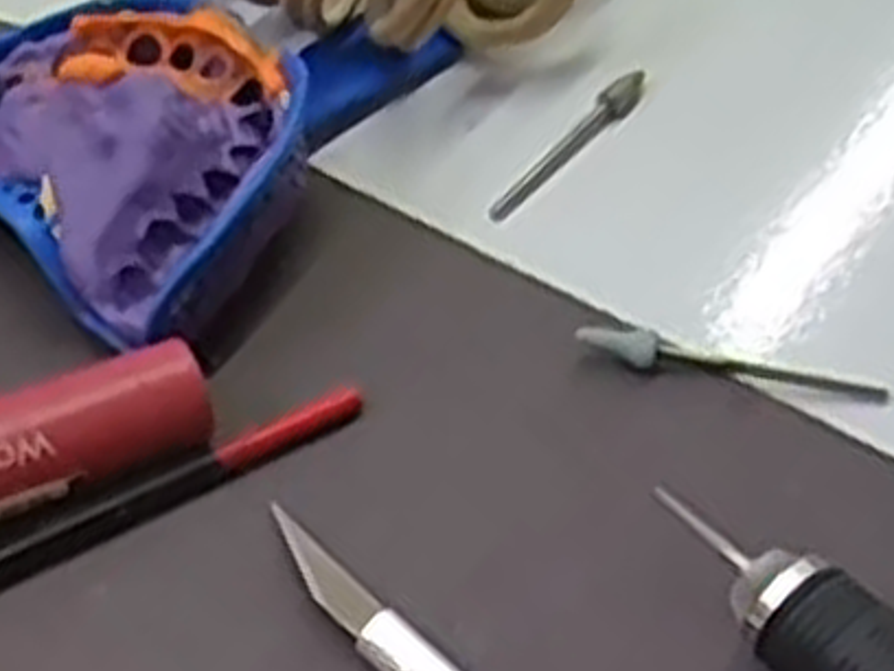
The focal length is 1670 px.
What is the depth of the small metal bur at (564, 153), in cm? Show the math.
Endpoints: (494, 223), (645, 73)
Actual span ≈ 3.9 cm
Span in the image = √((645 - 494)² + (223 - 73)²) = 213 px
Depth = focal length × actual span / span in the image = 1670 × 3.9 / 213 = 30.6 cm
